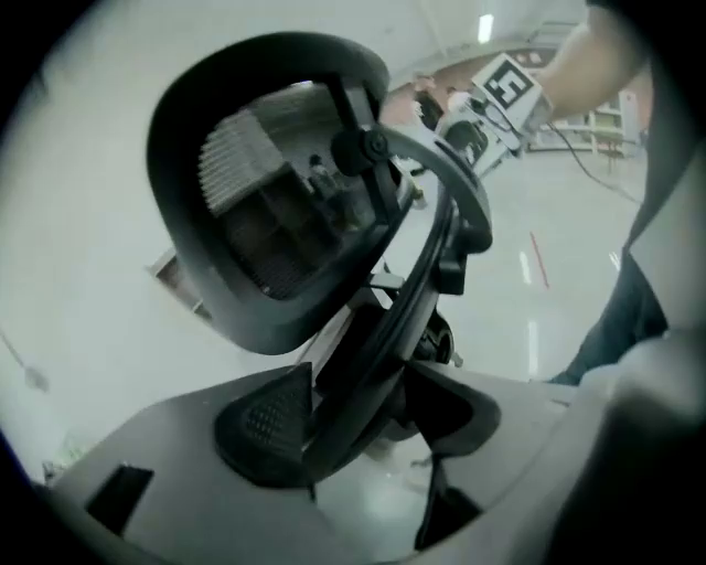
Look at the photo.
Using depth, how far is point (470,363) from point (480,341) in millimetres? Tell me briefly.
Approximately 165 mm.

Is distance camera to point (459,350) smaller than 700 mm? (yes/no)
No.

So how far away from us is point (501,334) in this picture in millimetres? Tell me briefly.
851 mm.

For this image, determine the depth of point (500,202). Answer in millimetres. Tell me briefly.
Maybe 1796 mm.

Check whether the distance from the camera to point (483,353) is below 630 mm. (yes/no)
No.

Please report the distance between the lens and point (480,341). Answer in millimetres. Answer in a sentence.
Its depth is about 904 mm.

depth from camera for point (470,363)
Answer in millimetres. Tell me briefly.
850 mm or so.

